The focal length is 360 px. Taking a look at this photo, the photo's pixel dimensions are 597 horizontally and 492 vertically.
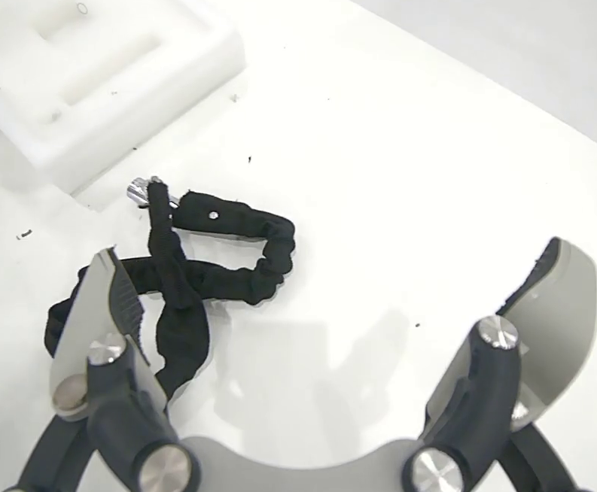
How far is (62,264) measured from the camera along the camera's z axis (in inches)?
11.18

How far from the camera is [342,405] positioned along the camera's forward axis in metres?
0.253

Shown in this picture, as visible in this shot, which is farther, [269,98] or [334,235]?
[269,98]

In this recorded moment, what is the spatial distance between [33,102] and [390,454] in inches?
14.16

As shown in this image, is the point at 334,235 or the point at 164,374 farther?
the point at 334,235

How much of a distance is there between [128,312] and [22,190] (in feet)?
0.898

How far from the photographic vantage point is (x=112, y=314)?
3.91 inches

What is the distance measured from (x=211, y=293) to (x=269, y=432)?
0.102 metres

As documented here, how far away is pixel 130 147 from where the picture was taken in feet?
1.026

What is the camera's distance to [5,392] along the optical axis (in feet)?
0.838

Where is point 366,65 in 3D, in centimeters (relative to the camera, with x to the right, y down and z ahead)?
(6.7, -18.2, 34.8)

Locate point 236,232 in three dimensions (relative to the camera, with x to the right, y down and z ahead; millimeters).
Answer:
(-48, -11, 278)

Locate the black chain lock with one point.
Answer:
(223,276)

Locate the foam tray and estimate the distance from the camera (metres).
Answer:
(199, 42), 0.306 metres

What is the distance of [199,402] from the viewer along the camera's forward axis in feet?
0.833

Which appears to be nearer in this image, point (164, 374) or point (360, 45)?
point (164, 374)

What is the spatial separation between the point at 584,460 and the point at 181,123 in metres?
0.417

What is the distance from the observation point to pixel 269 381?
0.846 feet

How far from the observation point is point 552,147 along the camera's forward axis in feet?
1.049
